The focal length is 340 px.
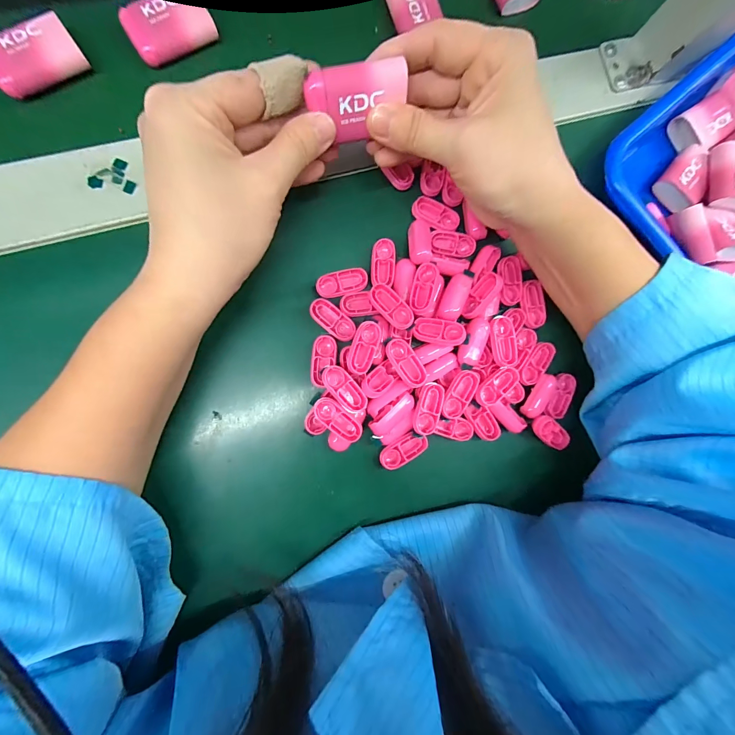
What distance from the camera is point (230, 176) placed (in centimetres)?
14.7

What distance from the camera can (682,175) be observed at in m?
0.256

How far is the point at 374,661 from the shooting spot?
0.154 m

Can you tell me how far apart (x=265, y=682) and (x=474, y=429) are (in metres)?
0.179

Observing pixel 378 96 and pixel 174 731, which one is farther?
pixel 378 96

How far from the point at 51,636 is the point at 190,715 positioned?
0.217 feet

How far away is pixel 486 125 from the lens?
166 millimetres

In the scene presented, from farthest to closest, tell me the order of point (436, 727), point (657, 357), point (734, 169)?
point (734, 169) → point (657, 357) → point (436, 727)

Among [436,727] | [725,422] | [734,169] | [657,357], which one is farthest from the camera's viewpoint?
[734,169]

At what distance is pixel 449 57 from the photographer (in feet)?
0.553

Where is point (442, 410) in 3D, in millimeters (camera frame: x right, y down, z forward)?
(49, 28, 224)

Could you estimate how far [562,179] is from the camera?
6.90 inches

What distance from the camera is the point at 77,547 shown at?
14.7 centimetres

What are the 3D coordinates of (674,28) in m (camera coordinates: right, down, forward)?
(0.220, -0.244, 0.246)

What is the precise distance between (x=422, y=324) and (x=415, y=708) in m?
0.190

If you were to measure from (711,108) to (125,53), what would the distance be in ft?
1.383

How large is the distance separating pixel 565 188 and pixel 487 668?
0.242 m

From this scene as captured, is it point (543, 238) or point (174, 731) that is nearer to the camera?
point (174, 731)

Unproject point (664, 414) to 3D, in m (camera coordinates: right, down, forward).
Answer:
(0.159, 0.025, 0.184)

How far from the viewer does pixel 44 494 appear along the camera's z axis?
144mm

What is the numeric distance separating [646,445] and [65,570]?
0.290 meters

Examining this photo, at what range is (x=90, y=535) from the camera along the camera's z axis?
151 mm

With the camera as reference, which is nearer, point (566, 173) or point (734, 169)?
point (566, 173)
